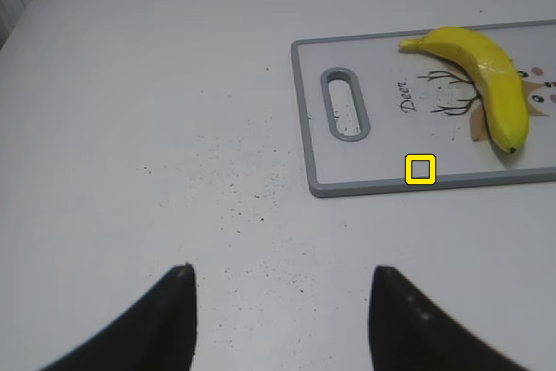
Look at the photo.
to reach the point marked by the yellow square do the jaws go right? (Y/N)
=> Y.
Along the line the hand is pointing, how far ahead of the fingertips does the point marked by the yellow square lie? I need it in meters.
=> 0.288 meters.
